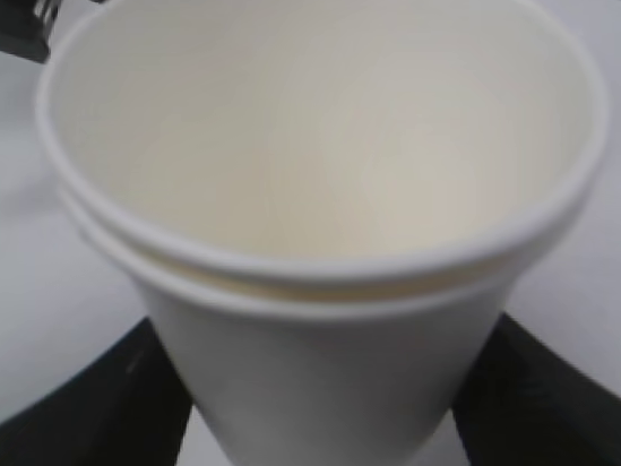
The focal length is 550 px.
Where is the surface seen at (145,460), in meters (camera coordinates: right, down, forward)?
(-0.026, 0.036, 0.091)

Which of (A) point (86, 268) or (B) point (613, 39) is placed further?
(B) point (613, 39)

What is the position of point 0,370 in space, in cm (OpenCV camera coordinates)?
(-9.9, 4.4, 18.4)

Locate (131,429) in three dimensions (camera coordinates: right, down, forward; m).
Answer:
(-0.026, 0.029, 0.084)

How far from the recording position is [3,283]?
8.34 inches

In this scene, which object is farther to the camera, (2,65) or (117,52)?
(2,65)

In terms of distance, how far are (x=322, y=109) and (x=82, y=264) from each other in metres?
0.140

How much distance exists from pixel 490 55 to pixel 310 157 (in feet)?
0.146

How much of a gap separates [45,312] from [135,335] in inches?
4.71

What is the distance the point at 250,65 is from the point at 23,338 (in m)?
0.138

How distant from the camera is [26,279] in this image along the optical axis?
0.212 meters

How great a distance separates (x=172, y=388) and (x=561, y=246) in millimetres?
166

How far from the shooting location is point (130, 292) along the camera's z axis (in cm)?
20.6

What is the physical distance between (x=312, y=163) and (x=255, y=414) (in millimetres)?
57

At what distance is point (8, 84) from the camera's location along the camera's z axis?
326mm

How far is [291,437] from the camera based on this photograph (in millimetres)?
96

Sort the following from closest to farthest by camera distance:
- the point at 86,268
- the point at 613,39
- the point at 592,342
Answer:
the point at 592,342
the point at 86,268
the point at 613,39

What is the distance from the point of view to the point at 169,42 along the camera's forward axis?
0.095m

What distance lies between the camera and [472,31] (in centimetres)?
9.8

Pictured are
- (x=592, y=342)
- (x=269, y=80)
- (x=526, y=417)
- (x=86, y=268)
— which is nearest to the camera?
(x=526, y=417)

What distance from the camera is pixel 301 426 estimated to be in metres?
0.091

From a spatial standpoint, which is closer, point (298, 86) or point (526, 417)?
point (526, 417)

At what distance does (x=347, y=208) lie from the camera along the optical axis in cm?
13.3
